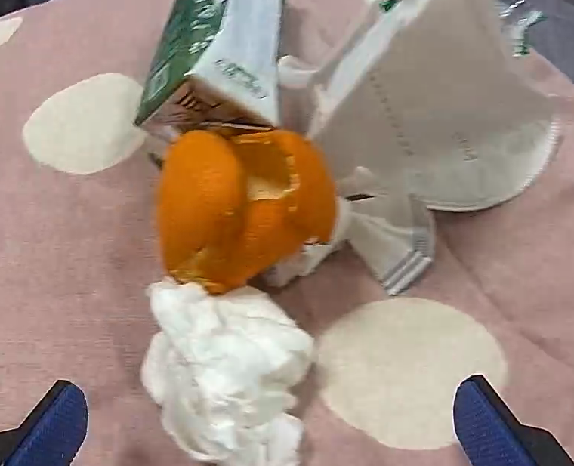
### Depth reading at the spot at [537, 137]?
about 7 inches

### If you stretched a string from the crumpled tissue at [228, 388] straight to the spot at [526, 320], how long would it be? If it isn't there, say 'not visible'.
about 4 inches

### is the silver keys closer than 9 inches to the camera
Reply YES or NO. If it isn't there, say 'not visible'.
not visible

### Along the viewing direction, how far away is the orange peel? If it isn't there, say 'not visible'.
about 6 inches

